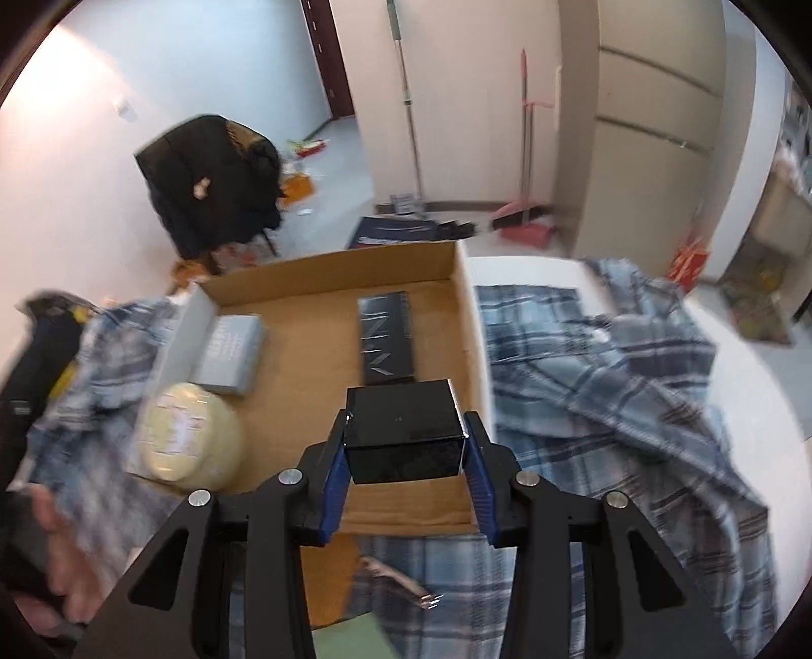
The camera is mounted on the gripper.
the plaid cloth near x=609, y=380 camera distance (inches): 6.1
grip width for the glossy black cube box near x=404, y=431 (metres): 0.040
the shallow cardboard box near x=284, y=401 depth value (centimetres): 20.6
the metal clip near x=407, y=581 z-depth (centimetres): 13.1
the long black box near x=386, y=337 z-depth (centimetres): 20.1
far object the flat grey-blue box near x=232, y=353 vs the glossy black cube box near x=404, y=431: flat grey-blue box
